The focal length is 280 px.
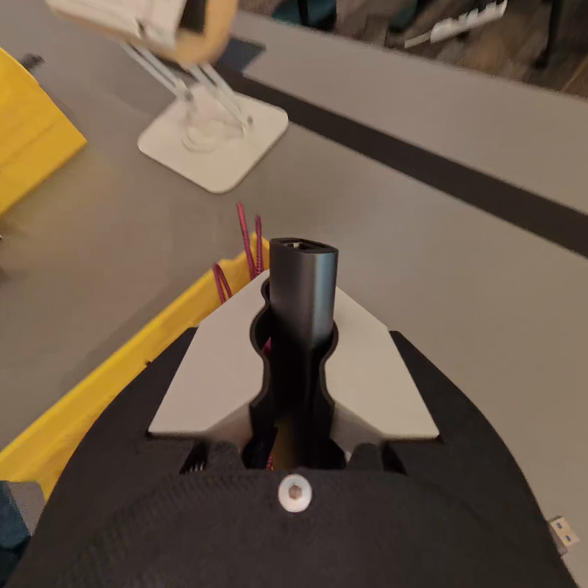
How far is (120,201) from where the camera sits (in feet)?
1.438

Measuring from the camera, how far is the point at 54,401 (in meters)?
0.330

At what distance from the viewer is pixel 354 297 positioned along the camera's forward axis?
0.991ft

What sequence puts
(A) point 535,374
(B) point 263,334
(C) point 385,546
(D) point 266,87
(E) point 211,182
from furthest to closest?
(D) point 266,87 → (E) point 211,182 → (A) point 535,374 → (B) point 263,334 → (C) point 385,546

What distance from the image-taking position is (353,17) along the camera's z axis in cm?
163.6

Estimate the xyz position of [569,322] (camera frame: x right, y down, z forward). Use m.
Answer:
(0.250, 0.027, 0.250)

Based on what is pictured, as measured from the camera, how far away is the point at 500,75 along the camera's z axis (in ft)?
4.146

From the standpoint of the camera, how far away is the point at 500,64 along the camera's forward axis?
4.225ft

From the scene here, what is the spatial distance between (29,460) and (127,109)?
22.66 inches

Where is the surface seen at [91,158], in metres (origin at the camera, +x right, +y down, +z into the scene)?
(-0.354, -0.235, 0.497)

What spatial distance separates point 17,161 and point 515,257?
716 mm

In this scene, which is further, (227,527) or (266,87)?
(266,87)

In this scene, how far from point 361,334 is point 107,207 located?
490 mm

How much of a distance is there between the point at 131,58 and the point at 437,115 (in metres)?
0.625

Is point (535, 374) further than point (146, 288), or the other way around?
point (146, 288)

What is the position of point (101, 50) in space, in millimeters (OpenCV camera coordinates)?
(-427, -537, 639)

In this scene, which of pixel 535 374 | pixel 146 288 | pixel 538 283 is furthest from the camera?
pixel 146 288

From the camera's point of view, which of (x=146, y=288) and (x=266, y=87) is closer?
(x=146, y=288)

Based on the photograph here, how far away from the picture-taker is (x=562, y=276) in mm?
266

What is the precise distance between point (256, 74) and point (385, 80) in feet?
0.718

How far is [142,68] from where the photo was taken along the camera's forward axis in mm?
573

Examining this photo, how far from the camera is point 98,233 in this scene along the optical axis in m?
0.422

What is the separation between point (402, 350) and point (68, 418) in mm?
267
